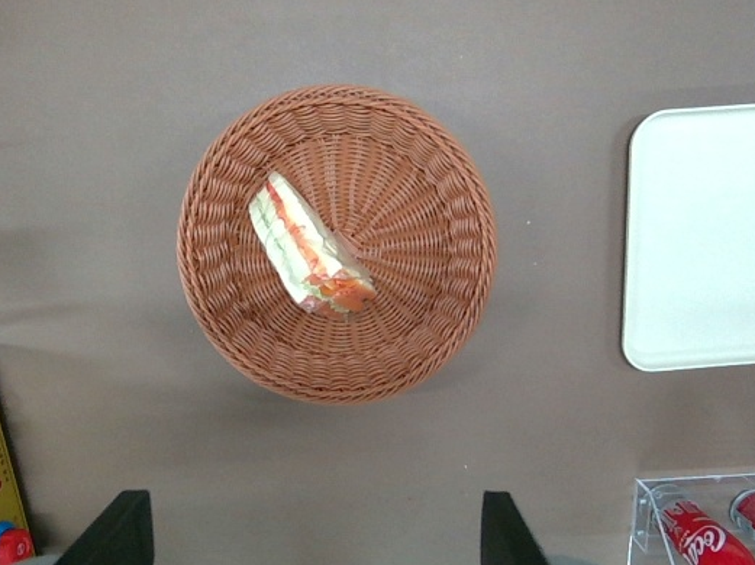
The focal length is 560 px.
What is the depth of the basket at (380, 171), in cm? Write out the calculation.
Real size ≈ 29.1 cm
Edge pixels: (178, 244), (496, 244)
Apparent size = 496 - 178 = 318 px
Depth = focal length · real size / apparent size = 560 · 29.1 / 318 = 51.2 cm
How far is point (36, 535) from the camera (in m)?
0.638
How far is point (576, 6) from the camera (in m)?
0.521
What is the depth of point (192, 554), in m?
0.648
